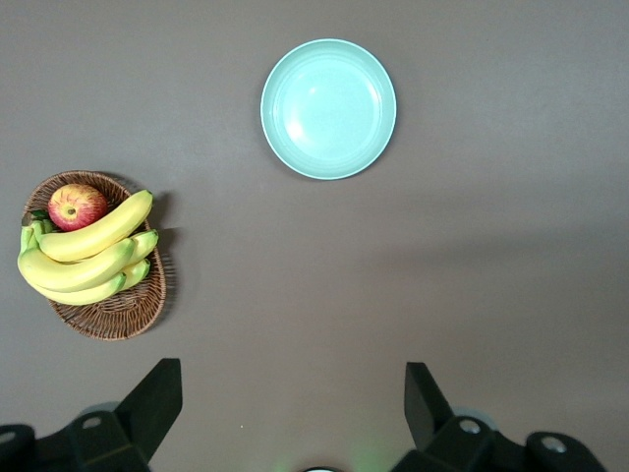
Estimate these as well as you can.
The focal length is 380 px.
Tell me how far into the scene the surface at (x=255, y=110) sits, measured from the camera. Report lengths in centimeters.
58.1 centimeters
What depth does the camera see the surface at (x=144, y=153) at (centimeters)?
59.7 centimeters
What distance is the surface at (x=114, y=254) from the camera at (centimeters)?
53.5 centimeters
From this vantage point, how far off is the surface at (x=484, y=104) (centimeters)?
57.4 centimeters
Along the viewing direction, how far away is the surface at (x=186, y=362) (centimeters)?
66.5 centimeters
What depth would a depth sensor at the camera report for the surface at (x=550, y=147) (centimeters)?
58.4 centimeters
Estimate the camera's range to the surface at (x=321, y=139). Report lengths in centimeters.
58.2 centimeters
